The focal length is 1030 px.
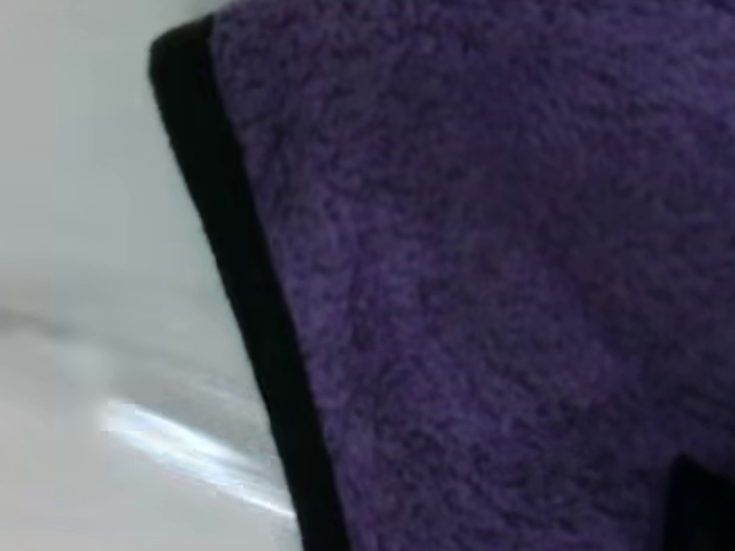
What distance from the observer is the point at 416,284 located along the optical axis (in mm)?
116

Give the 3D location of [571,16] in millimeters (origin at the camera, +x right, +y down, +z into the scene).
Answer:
(22, -27, 108)

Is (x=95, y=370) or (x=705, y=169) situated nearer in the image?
(x=705, y=169)

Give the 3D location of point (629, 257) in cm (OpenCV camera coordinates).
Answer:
(2.9, -0.2, 11.2)

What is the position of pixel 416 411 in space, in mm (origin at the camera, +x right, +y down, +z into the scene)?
(6, 15, 117)

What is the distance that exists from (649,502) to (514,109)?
4.8 cm

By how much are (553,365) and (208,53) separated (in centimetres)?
5.1

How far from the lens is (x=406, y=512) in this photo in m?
0.12

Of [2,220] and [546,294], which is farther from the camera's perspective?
[2,220]

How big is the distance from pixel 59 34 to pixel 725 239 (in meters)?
0.08

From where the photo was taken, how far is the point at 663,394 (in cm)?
11.4

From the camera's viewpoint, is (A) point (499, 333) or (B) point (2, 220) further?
(B) point (2, 220)

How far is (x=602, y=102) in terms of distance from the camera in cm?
11.0

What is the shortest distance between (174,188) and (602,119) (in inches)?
2.15

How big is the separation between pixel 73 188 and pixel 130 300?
0.02 meters

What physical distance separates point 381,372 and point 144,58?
0.05 meters

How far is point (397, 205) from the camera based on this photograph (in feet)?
0.38

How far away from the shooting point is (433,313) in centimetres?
11.6

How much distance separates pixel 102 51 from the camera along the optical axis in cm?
12.7

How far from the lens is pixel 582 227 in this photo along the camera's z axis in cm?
11.3

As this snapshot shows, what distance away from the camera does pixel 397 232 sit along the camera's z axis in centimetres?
11.6
